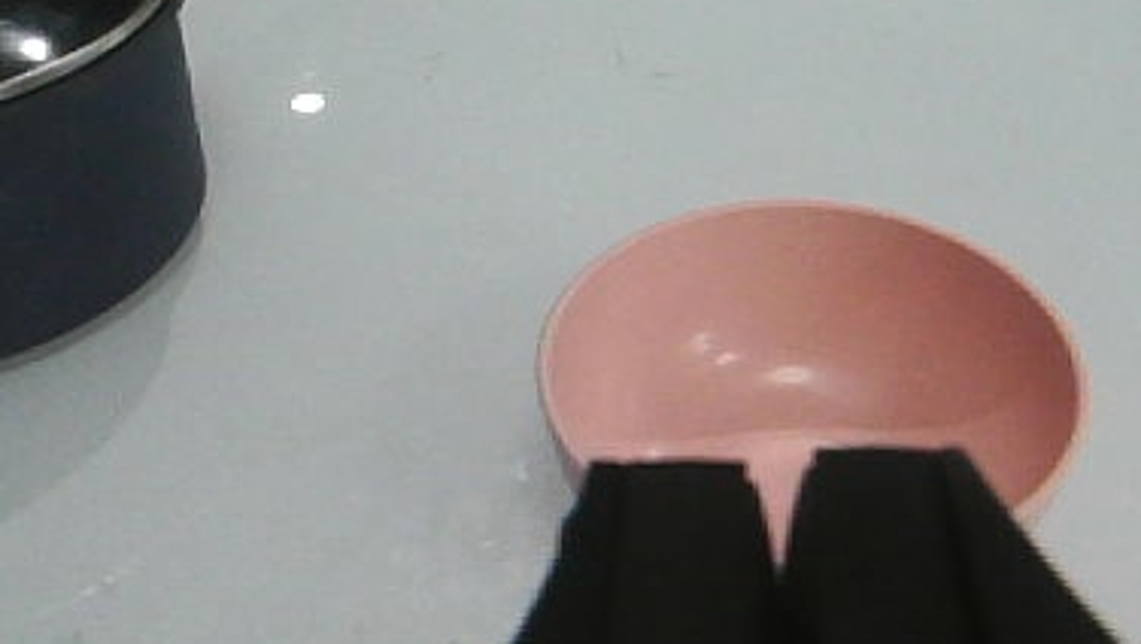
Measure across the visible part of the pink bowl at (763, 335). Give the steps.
Actual span ~ 13.2 cm
Opposite edges: (543, 403), (1070, 338)
Apparent span = sqrt((1070 - 543)**2 + (403 - 338)**2) = 531 px
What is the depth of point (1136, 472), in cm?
42.1
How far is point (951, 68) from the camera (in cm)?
61.2
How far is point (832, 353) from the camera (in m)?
0.417
